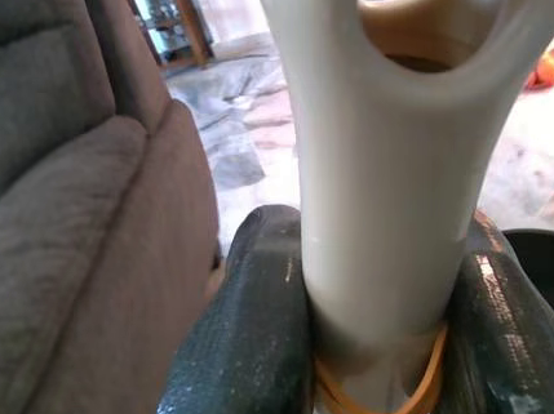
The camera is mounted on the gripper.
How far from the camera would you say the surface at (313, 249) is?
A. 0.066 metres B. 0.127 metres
A.
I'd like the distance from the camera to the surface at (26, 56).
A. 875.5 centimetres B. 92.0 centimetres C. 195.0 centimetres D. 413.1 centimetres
B.
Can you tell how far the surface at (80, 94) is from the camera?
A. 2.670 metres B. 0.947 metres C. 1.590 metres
B.
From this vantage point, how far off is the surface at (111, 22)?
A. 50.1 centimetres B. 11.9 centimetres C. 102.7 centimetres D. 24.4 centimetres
C.
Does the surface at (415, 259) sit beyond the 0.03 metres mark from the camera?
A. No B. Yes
B.
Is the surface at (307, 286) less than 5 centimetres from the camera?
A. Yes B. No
B.
